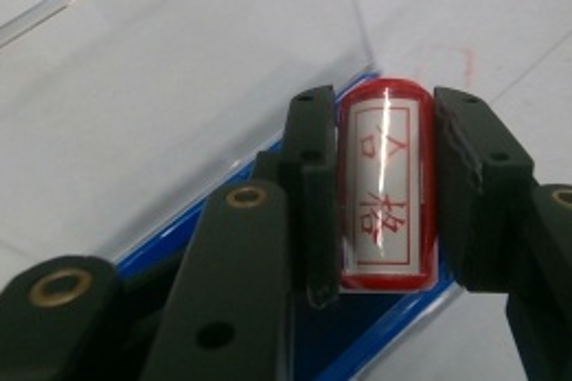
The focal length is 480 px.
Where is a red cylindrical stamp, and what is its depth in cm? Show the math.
Location: (384, 112)
Endpoints: (383, 79), (389, 289)
Size in pixels = √((389 − 383)² + (289 − 79)²) = 210 px
Physical size ≈ 4.7 cm
Distance = focal length × physical size / size in pixels = 480 × 4.7 / 210 = 10.7 cm
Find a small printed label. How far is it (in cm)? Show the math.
Location: (384, 189)
Endpoints: (383, 99), (383, 272)
Size in pixels = 272 − 99 = 173 px
Physical size ≈ 3.8 cm
Distance = focal length × physical size / size in pixels = 480 × 3.8 / 173 = 10.5 cm
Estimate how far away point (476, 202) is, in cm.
8.4
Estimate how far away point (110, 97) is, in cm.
20.5
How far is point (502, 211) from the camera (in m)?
0.085
